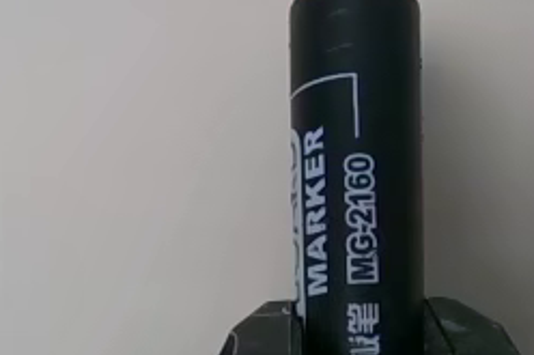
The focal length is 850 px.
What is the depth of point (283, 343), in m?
0.108
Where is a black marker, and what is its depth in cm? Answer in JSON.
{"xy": [354, 18], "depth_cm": 11.4}
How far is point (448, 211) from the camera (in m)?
0.173
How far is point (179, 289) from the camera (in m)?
0.168
